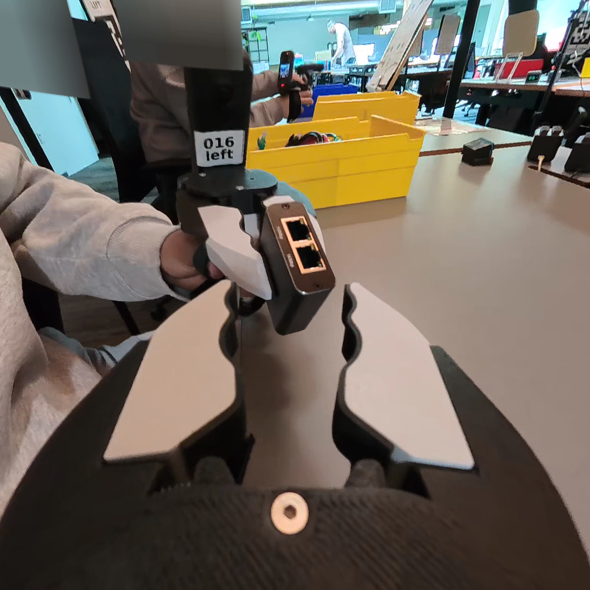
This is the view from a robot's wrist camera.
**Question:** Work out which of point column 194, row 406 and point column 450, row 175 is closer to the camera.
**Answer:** Point column 194, row 406, by the look of it.

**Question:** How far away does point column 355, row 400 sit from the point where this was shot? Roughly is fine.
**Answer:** 7 cm, roughly.

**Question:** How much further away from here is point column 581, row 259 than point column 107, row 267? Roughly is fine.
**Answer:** By about 5 cm.

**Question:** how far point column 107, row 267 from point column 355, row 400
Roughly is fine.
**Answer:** My estimate is 31 cm.

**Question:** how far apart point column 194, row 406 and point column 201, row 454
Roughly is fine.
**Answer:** It's about 1 cm.

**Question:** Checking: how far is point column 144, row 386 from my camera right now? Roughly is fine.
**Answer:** Its depth is about 8 cm.

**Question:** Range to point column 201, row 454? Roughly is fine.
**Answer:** Roughly 7 cm.

